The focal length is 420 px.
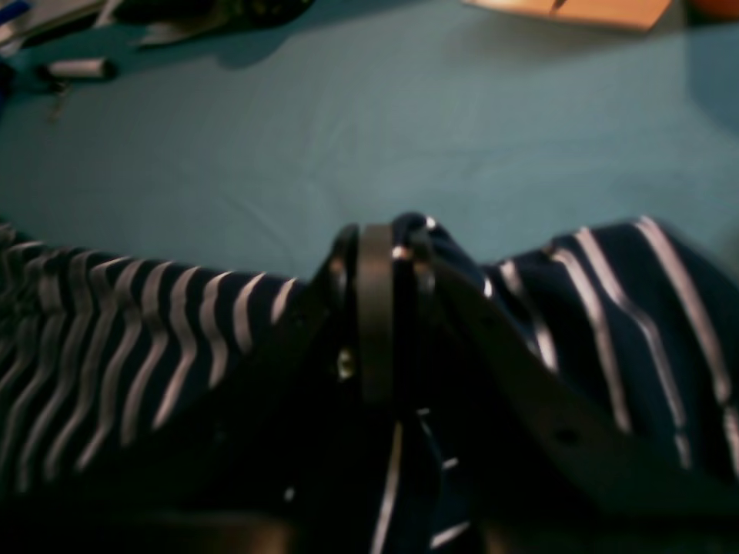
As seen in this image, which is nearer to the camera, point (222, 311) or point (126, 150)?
point (222, 311)

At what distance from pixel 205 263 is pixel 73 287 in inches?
4.31

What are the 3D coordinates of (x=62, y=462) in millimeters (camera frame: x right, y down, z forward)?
(-187, 114, 267)

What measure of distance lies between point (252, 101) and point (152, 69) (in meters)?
0.153

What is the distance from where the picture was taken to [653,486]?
0.046 meters

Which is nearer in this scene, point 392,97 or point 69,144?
point 392,97

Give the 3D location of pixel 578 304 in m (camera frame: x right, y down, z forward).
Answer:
(0.088, 0.011, 0.172)

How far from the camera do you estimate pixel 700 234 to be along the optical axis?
199 millimetres

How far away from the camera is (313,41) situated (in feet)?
1.188

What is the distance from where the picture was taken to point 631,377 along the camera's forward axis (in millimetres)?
162

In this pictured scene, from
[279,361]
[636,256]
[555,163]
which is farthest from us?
[555,163]

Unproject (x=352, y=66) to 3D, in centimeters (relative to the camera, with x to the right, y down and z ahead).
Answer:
(-1.3, -16.5, 33.2)

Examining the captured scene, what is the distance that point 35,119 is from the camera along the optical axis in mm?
470

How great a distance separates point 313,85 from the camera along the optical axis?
0.338 metres

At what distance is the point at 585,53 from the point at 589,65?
0.011 meters

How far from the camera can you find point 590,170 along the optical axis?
0.231 metres

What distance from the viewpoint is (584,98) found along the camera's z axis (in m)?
0.251

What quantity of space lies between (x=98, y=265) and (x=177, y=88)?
0.190m

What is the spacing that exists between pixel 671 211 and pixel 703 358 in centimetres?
8.3

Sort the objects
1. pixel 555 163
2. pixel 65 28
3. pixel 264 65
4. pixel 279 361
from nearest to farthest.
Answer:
pixel 279 361
pixel 555 163
pixel 264 65
pixel 65 28

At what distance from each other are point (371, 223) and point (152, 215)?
0.187 metres

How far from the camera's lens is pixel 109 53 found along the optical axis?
1.564 feet

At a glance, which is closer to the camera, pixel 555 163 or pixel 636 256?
pixel 636 256
